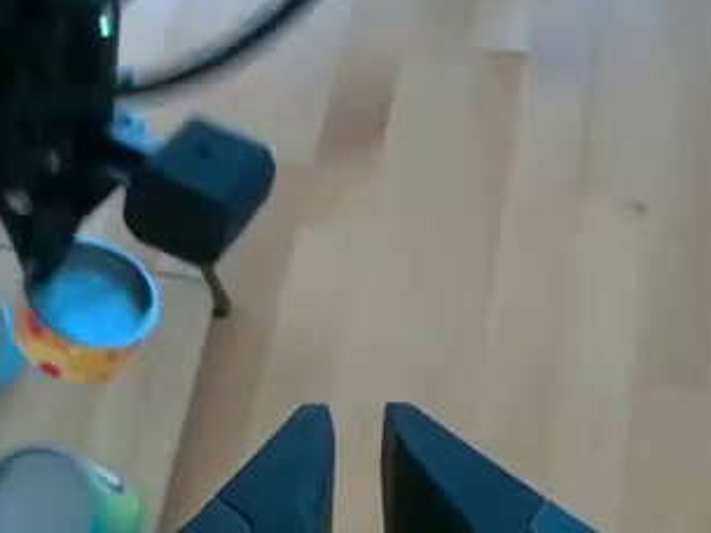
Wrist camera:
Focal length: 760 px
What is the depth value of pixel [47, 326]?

0.340 m

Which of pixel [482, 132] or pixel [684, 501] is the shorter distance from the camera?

pixel [684, 501]

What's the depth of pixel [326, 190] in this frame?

0.561 m

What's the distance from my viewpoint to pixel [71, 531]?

0.344 m

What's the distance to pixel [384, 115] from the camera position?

0.586 m

